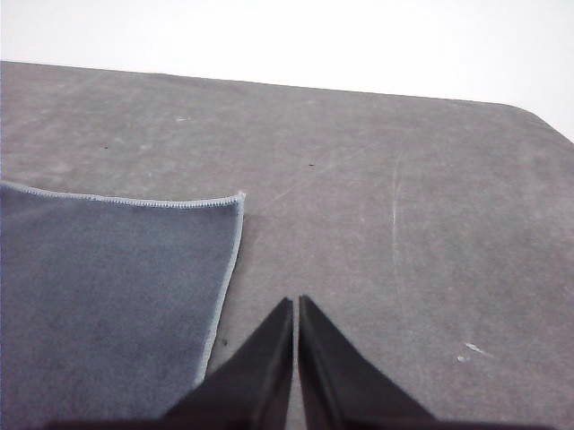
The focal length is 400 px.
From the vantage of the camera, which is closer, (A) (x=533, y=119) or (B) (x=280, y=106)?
(B) (x=280, y=106)

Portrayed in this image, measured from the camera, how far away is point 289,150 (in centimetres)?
48.0

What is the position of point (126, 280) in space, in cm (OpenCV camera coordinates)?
(-11.6, 4.6, 28.1)

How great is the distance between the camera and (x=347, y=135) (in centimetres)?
52.9

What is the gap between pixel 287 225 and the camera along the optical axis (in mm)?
352

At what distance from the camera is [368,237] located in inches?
13.65

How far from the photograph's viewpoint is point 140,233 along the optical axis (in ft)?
1.07

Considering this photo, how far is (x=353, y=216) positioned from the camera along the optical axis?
37.2 cm

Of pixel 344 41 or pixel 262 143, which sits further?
pixel 344 41

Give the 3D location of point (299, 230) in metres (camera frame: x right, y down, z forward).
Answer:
(0.004, 0.014, 0.346)

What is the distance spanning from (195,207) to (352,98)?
395mm

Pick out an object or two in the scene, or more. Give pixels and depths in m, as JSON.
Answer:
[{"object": "cloth", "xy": [108, 287], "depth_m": 0.274}]

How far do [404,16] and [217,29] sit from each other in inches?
11.35

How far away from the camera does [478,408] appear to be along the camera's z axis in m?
0.22

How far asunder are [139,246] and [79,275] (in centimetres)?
4.6

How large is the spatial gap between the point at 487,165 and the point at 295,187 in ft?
0.81

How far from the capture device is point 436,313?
10.99 inches

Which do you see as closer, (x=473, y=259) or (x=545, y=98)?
(x=473, y=259)
